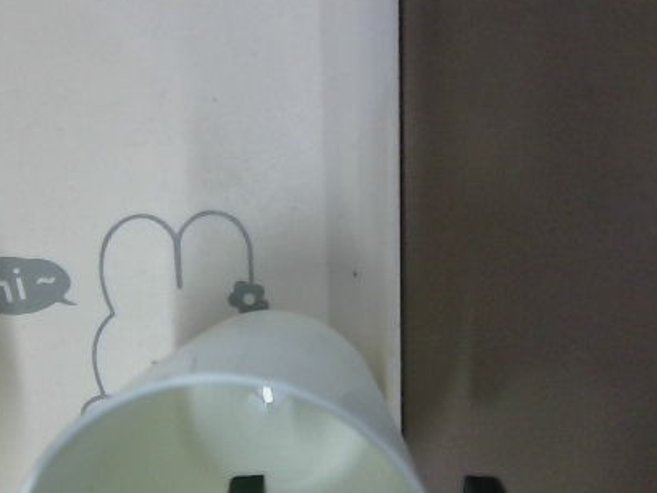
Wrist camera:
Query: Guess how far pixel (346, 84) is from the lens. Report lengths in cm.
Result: It's 19.1 cm away.
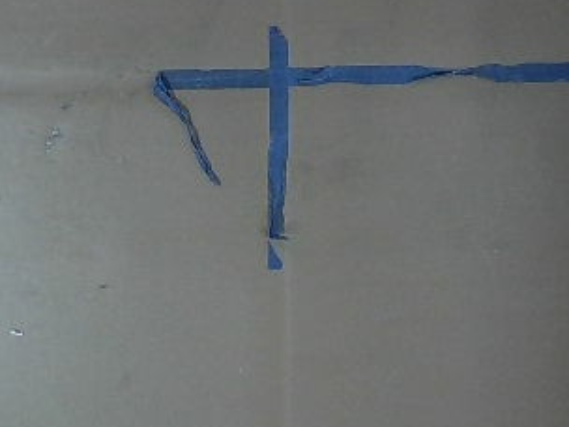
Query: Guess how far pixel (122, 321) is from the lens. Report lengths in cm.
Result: It's 46.5 cm away.
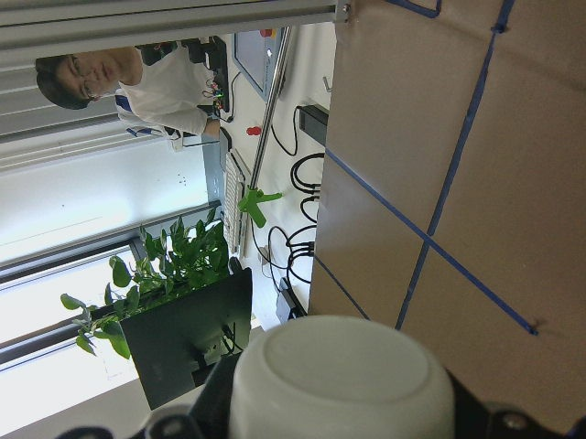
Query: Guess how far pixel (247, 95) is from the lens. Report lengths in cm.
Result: It's 106.7 cm away.
